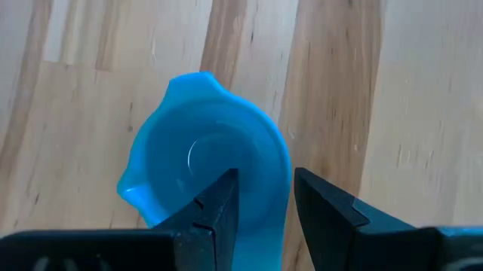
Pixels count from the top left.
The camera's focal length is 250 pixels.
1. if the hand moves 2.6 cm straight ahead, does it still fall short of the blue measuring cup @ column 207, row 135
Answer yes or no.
No.
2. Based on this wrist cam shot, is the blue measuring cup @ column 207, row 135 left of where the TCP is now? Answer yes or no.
Yes.
